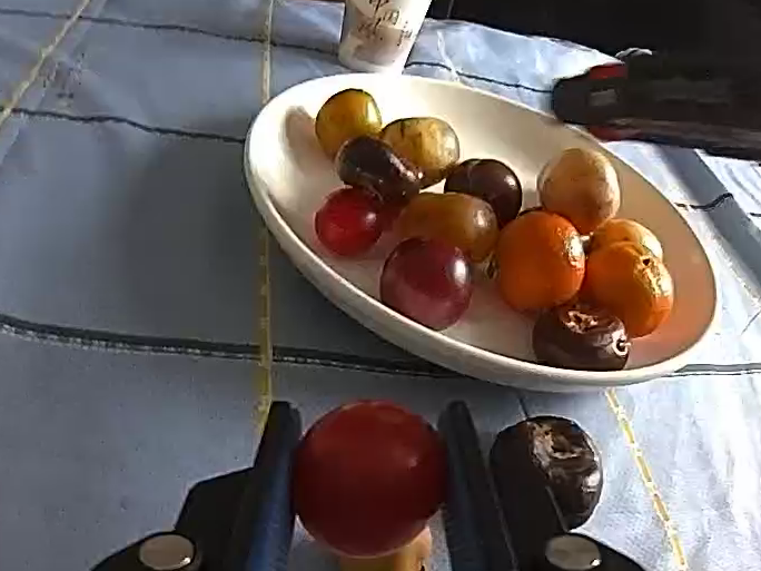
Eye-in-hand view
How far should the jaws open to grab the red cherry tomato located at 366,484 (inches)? About 1.0 in.
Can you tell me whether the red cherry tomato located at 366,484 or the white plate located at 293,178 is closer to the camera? The red cherry tomato, I think.
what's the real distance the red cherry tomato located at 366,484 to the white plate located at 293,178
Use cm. Close to 25.5 cm.
